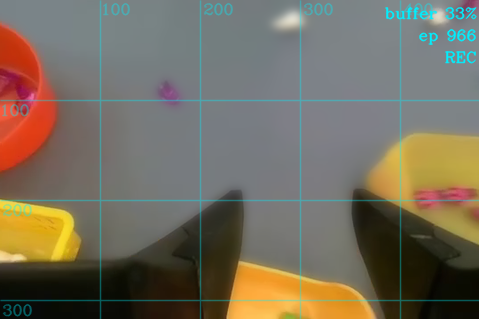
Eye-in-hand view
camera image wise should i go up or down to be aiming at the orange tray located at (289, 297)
Down.
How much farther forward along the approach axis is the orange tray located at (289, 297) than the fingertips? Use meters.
Approximately 0.072m.
